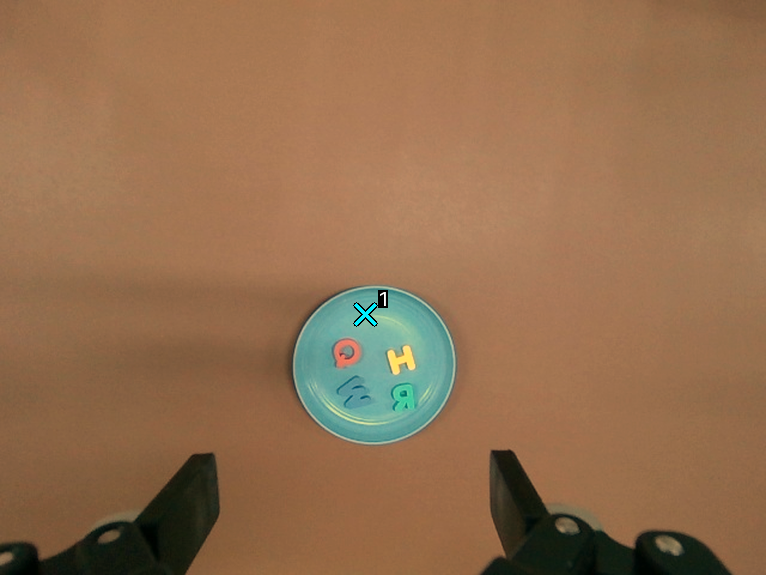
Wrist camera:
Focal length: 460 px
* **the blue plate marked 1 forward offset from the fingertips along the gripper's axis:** 40.7 cm
